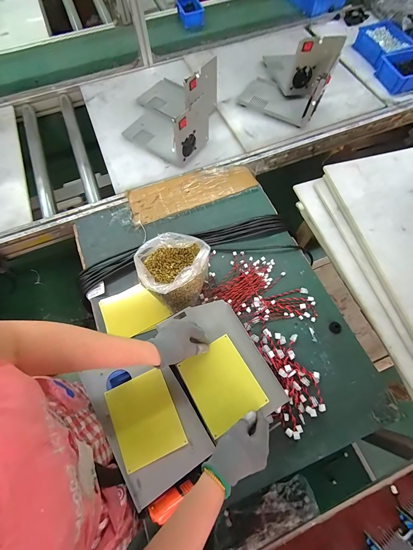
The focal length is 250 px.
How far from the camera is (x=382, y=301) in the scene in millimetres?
582

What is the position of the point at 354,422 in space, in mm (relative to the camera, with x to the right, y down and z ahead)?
(331, 330, 561)

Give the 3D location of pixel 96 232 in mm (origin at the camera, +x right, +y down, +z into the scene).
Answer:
(-336, -130, 765)

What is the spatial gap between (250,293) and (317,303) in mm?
177

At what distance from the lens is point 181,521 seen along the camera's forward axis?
35.1 cm

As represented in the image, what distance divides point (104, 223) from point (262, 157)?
57.1 centimetres

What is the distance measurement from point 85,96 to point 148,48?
1.112ft

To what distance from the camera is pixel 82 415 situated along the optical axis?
455mm

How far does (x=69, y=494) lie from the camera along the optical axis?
243 mm

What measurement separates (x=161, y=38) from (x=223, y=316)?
4.326 ft

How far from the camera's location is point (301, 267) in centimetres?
70.6

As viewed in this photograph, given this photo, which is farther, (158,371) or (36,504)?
(158,371)

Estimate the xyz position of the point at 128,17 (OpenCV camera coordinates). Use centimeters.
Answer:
(-36.1, -119.3, 116.3)

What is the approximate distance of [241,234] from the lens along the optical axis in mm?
742

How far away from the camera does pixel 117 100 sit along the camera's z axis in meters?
1.003

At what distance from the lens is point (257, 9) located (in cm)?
123.3

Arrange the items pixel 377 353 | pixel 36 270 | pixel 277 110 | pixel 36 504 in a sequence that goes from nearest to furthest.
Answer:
pixel 36 504, pixel 277 110, pixel 377 353, pixel 36 270

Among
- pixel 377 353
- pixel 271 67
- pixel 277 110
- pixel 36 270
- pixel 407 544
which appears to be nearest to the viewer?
pixel 407 544

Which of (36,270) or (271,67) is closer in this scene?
(271,67)

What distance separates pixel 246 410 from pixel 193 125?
76.6 cm

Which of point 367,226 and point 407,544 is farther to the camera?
point 367,226

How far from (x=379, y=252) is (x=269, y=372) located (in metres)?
0.389

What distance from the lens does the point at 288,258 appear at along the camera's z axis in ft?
2.365
